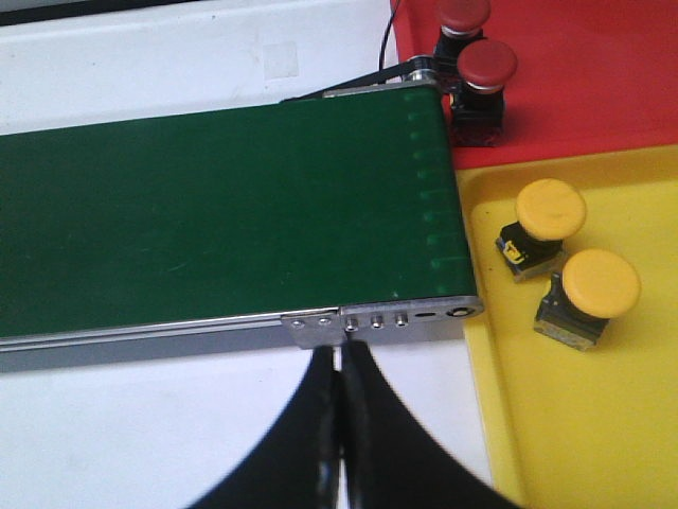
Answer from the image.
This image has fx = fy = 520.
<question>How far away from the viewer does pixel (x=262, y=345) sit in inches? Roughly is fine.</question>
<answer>I'd say 14 in.</answer>
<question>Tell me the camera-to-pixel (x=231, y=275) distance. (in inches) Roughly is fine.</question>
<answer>Its depth is about 12 in.</answer>
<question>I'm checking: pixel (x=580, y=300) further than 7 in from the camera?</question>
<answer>yes</answer>
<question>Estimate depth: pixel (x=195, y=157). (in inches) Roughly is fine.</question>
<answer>About 13 in from the camera.</answer>
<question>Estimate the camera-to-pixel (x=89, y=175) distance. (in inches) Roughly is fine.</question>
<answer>Somewhere near 14 in.</answer>
